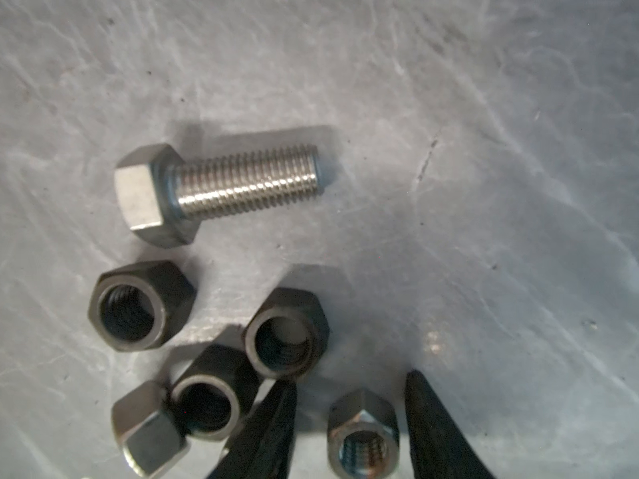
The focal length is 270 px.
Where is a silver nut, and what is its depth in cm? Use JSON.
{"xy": [355, 444], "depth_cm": 9.6}
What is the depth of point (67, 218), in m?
0.089
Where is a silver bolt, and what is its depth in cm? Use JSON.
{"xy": [171, 193], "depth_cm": 6.8}
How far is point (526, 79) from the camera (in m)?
0.083
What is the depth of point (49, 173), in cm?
8.7
